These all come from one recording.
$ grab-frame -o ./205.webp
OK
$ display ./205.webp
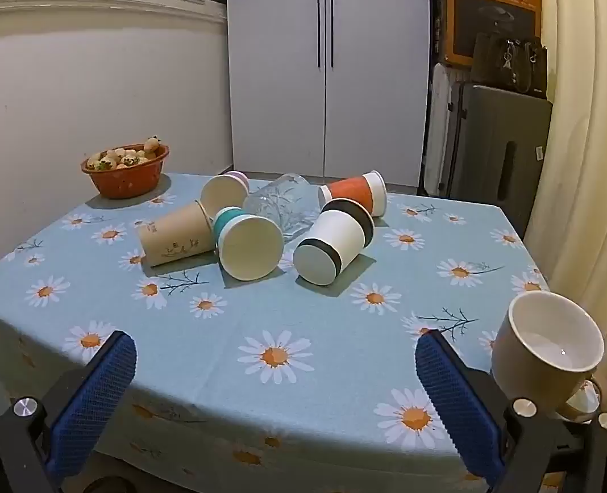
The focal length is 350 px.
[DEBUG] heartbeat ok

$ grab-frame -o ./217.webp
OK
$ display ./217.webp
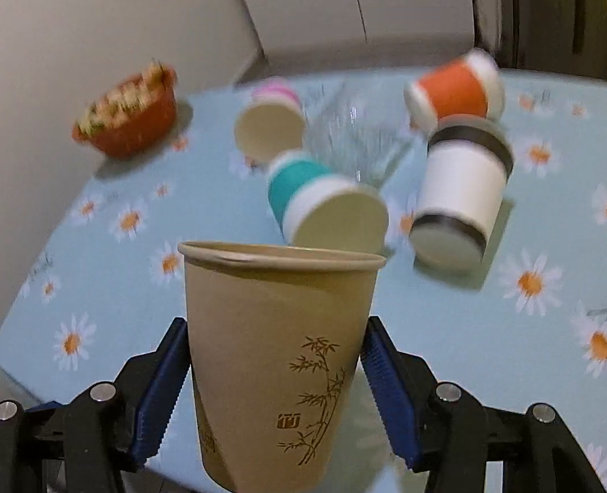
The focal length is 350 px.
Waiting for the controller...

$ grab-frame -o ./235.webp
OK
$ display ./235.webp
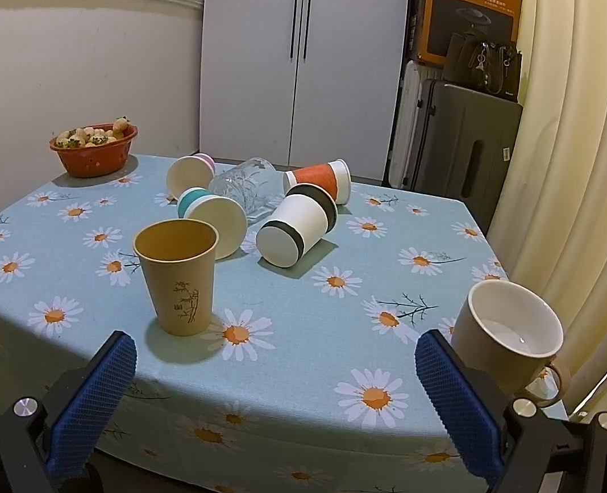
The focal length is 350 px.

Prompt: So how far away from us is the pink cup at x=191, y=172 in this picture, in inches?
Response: about 19.3 in

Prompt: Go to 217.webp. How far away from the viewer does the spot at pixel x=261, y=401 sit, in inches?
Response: about 3.6 in

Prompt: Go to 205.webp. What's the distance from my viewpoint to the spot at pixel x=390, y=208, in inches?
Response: about 22.9 in

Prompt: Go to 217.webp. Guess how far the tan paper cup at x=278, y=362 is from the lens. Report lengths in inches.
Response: about 3.5 in

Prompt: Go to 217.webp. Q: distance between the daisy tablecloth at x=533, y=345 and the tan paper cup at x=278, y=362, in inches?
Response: about 7.6 in

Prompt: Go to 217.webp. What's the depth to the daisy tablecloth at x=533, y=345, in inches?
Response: about 7.4 in

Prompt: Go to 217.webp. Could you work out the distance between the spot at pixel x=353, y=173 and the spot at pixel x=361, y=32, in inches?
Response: about 55.5 in

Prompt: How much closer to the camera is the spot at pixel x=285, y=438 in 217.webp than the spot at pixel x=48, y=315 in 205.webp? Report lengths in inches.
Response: 8.7 in

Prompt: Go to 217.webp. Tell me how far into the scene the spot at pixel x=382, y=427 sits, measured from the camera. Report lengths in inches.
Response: about 7.4 in

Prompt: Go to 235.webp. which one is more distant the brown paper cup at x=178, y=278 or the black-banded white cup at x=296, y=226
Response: the black-banded white cup

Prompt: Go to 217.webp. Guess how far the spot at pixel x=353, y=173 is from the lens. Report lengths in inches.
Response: about 11.5 in

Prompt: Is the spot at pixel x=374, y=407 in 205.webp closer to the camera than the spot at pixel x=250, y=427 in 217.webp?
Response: no

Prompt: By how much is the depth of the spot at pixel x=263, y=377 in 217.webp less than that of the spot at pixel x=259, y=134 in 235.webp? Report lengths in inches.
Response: 65.6 in

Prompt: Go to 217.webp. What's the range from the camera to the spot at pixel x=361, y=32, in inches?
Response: about 53.1 in

